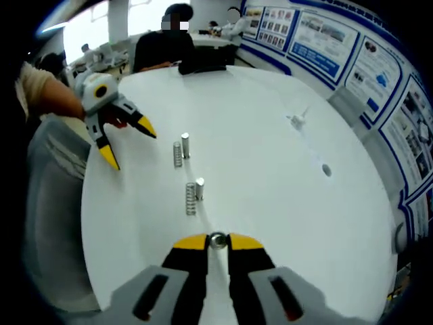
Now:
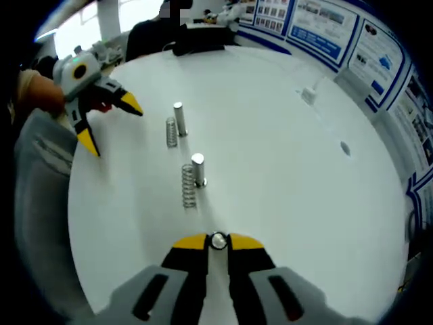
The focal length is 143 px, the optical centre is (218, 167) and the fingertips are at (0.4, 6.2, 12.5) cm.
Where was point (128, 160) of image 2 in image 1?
[142, 174]
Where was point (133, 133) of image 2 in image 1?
[145, 151]
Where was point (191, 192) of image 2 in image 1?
[192, 203]
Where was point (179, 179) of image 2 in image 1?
[183, 193]
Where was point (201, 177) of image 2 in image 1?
[200, 193]
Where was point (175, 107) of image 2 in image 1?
[183, 137]
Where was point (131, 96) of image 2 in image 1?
[146, 120]
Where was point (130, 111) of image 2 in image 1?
[145, 132]
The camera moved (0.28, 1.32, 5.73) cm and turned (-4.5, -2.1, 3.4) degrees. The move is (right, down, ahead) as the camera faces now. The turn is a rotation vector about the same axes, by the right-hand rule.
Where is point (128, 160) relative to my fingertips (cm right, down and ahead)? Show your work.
In image 1: (142, 174)
Lens distortion: too large to triangulate
Depth ≈ 18.6 cm
Right of the camera ≈ -13.7 cm
Down from the camera ≈ -1.0 cm
Offset = (right, down, depth) − fingertips = (-13.7, -1.0, 18.6) − (0.4, 6.2, 12.5) = (-14.1, -7.2, 6.1) cm
Between the fingers? no
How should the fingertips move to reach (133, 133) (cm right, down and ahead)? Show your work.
In image 1: (145, 151)
Lens distortion: too large to triangulate
Depth ≈ 21.1 cm
Right of the camera ≈ -14.8 cm
Down from the camera ≈ -5.8 cm
Offset = (right, down, depth) − fingertips = (-14.8, -5.8, 21.1) − (0.4, 6.2, 12.5) = (-15.2, -12.0, 8.6) cm
Between the fingers? no
